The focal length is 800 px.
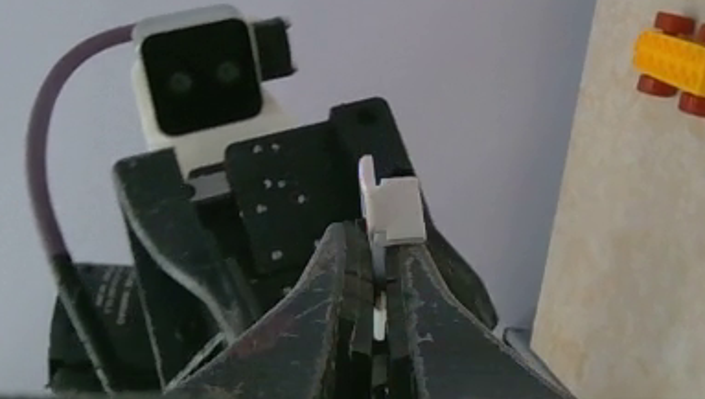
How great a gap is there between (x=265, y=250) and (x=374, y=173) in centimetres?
4.4

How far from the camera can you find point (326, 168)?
10.96 inches

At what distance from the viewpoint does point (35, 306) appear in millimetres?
795

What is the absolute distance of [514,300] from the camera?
0.86m

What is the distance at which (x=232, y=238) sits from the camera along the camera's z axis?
271 mm

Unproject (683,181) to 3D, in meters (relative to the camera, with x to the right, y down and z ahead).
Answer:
(0.239, -0.013, 0.559)

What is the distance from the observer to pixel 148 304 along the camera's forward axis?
25.5 cm

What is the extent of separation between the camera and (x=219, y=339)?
246mm

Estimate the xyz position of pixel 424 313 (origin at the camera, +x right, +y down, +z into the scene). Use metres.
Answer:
(0.009, 0.014, 0.099)

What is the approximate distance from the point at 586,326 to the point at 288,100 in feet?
1.15

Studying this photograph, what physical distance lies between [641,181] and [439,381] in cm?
58.3

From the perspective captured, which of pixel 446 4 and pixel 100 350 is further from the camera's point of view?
pixel 446 4

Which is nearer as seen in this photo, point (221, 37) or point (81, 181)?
point (221, 37)

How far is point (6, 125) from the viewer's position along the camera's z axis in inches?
29.75

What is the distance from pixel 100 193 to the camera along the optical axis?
0.78 m

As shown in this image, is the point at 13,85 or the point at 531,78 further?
the point at 531,78

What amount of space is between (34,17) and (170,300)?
0.57 meters

